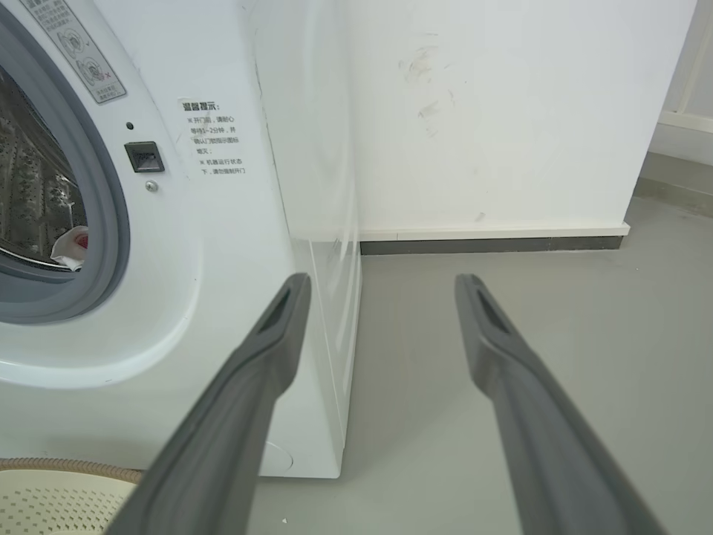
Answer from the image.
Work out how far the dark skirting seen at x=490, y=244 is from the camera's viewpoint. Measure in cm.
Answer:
95 cm
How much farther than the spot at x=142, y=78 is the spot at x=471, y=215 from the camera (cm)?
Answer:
69 cm
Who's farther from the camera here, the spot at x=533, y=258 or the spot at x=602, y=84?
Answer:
The spot at x=533, y=258
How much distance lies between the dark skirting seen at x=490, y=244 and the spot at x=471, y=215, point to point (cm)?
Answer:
10 cm
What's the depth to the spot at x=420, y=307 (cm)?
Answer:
82 cm
